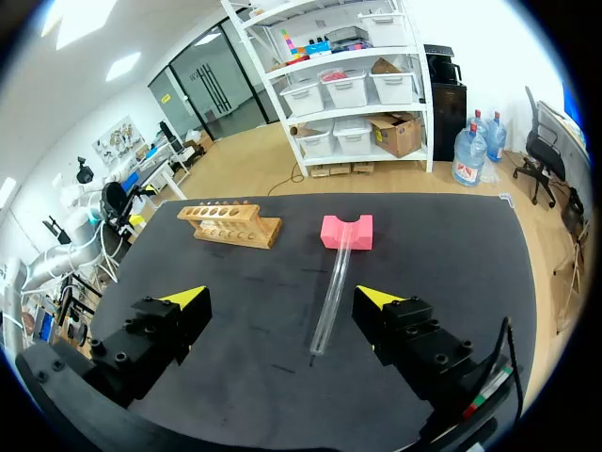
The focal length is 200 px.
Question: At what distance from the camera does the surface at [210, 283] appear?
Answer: roughly 36.9 centimeters

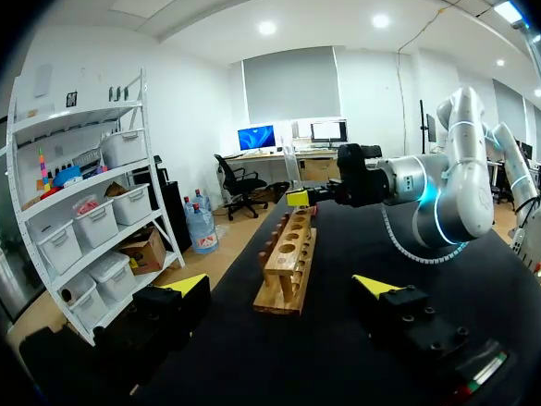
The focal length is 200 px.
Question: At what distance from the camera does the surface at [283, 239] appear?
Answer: roughly 27.6 centimeters

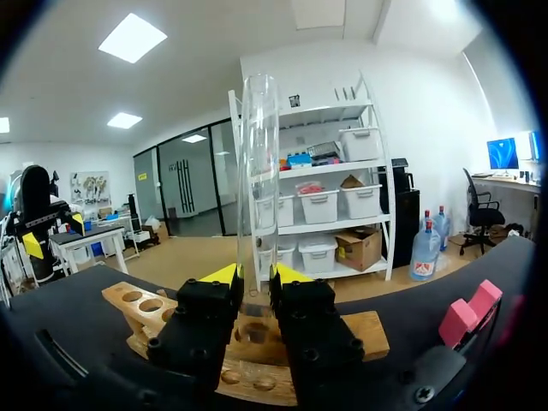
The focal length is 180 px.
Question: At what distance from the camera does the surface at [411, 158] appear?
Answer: roughly 140.6 centimeters

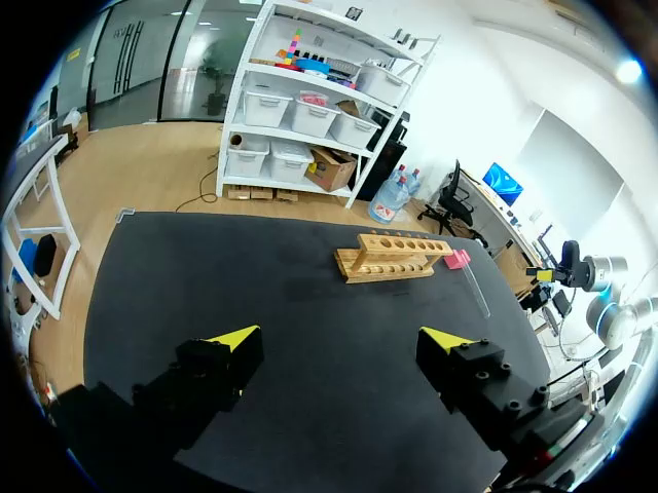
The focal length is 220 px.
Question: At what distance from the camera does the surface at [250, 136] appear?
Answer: roughly 141.0 centimeters

